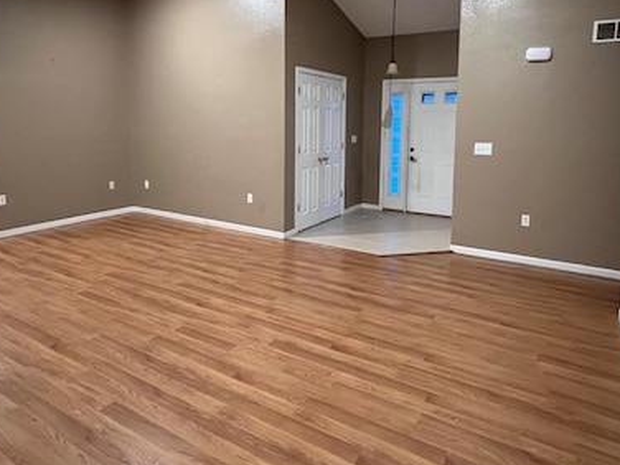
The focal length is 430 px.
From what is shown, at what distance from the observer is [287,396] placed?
2.41 m

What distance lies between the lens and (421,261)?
4475 millimetres

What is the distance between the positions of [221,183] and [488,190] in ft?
10.6

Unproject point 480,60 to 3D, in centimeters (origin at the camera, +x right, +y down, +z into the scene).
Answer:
(173, -176, 409)

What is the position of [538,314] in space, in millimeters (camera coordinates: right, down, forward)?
(1712, 575, 3312)

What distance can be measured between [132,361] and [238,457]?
1.04m

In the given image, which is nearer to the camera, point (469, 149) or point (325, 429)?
point (325, 429)

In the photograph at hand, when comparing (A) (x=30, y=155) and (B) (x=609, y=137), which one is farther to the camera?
(A) (x=30, y=155)

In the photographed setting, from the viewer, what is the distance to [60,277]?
13.2 feet

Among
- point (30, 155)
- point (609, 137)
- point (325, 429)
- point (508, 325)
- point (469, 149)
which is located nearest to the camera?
point (325, 429)

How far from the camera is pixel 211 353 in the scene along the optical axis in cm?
280

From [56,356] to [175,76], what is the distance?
13.1 ft

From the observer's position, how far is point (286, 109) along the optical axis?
4.80 m

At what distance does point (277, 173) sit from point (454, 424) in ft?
11.2

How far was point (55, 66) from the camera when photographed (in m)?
5.28

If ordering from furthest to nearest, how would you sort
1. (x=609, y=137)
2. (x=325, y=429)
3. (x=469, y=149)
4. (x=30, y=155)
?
(x=30, y=155), (x=469, y=149), (x=609, y=137), (x=325, y=429)

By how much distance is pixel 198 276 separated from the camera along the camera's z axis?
4053 millimetres

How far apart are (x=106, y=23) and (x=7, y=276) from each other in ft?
12.0

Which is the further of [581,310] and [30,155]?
[30,155]

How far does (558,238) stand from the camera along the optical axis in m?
4.17

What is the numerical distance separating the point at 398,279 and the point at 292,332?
133 cm

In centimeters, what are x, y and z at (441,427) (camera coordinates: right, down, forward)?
(62, 89, 218)

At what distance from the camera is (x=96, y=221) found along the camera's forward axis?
19.8 feet
